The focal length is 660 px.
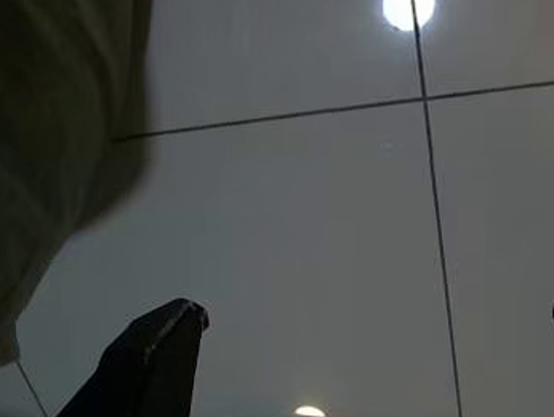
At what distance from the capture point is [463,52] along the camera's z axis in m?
0.594

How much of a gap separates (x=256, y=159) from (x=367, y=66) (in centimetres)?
15.3

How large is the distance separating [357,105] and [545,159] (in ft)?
0.627

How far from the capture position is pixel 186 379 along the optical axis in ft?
0.330

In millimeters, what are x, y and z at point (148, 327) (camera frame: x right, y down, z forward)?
(-18, 17, 95)

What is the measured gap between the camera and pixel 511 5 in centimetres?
56.4

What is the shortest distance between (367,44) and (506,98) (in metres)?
0.141

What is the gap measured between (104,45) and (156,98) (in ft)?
0.477

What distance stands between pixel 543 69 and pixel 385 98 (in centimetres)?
15.0

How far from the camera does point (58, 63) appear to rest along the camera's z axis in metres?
0.481

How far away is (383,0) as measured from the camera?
23.21 inches

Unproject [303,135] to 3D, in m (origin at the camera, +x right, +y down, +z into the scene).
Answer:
(0.027, -0.075, 0.665)

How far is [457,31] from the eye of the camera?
1.925ft

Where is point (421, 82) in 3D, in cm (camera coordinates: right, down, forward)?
(13.9, -12.1, 61.5)

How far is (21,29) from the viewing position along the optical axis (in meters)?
0.441

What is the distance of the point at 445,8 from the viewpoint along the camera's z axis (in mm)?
576

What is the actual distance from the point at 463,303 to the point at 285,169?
0.253 meters

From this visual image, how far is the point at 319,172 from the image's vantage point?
68.1 centimetres
